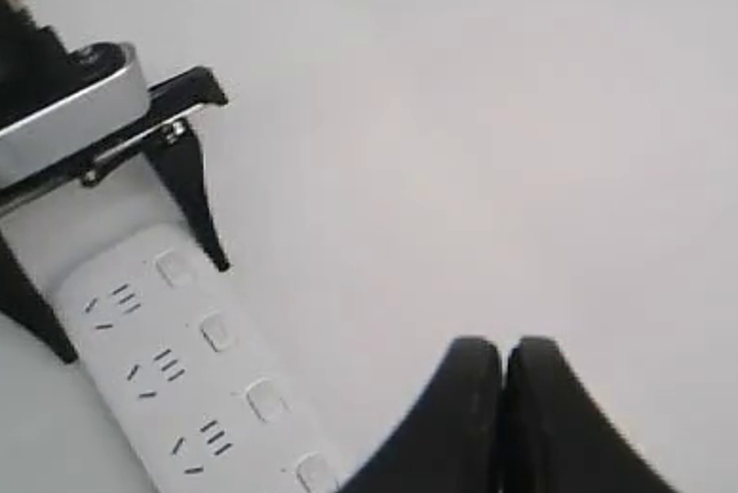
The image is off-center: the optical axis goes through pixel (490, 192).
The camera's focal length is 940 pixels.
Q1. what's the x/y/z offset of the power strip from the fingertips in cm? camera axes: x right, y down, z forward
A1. (-11.2, 7.6, 28.4)

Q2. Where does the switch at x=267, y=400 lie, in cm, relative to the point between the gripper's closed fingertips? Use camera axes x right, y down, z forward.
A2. (-10.1, 5.9, 29.7)

